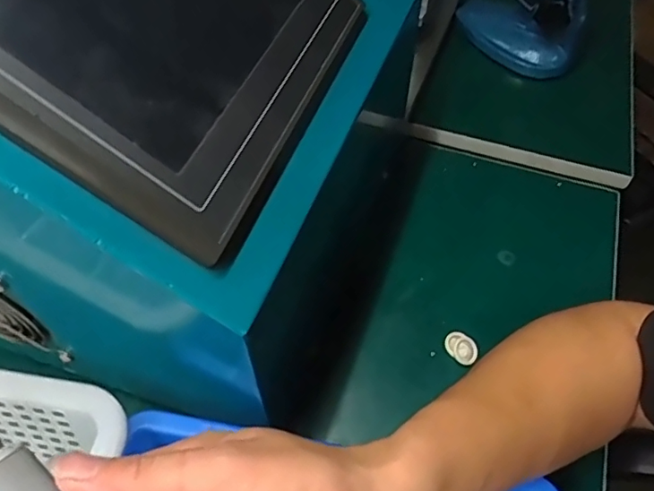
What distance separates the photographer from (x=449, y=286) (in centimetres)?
43.1

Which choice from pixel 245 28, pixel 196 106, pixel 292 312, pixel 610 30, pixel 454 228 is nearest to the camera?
pixel 196 106

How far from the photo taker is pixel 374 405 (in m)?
0.373

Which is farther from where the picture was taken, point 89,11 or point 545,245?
point 545,245

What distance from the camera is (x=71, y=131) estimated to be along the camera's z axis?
20.2cm

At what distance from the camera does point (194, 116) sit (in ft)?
0.763

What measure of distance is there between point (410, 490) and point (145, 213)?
14.5 centimetres

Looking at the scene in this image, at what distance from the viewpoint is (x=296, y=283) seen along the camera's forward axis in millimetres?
422

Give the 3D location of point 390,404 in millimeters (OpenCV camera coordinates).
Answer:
(45, 113, 371)

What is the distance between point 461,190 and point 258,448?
1.156ft

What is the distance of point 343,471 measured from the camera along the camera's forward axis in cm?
18.8

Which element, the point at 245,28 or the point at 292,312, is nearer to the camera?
the point at 245,28

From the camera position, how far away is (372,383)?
0.386 metres

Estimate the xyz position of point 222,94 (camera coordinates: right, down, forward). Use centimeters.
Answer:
(-4.5, -6.6, 24.3)

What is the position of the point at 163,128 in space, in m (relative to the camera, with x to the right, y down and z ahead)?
(-0.065, -0.046, 0.222)

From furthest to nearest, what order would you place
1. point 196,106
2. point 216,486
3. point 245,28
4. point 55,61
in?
point 245,28 > point 196,106 > point 55,61 > point 216,486

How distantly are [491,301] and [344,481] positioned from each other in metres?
0.273

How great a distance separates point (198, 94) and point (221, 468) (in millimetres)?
152

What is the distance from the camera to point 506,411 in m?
0.243

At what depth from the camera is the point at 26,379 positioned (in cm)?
29.3

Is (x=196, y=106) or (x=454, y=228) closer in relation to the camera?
(x=196, y=106)

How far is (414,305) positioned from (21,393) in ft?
0.879

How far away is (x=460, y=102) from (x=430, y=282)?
14.43 inches
